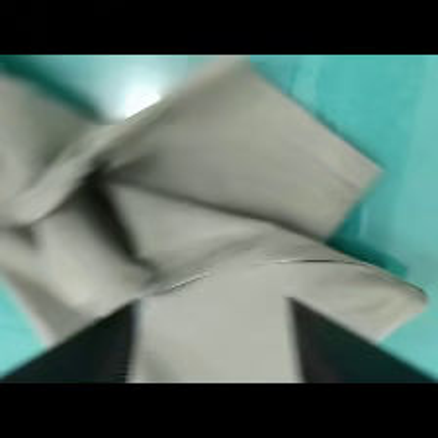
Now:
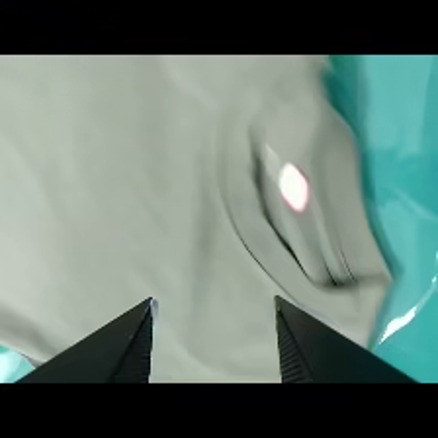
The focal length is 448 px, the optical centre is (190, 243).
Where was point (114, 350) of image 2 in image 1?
on the gripper
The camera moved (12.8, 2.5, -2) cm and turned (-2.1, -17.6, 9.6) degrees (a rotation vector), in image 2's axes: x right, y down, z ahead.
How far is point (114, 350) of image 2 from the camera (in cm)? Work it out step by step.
Same point in image 1: it moves with the camera, so can't triangulate
Depth by eye ~ 12.1 cm
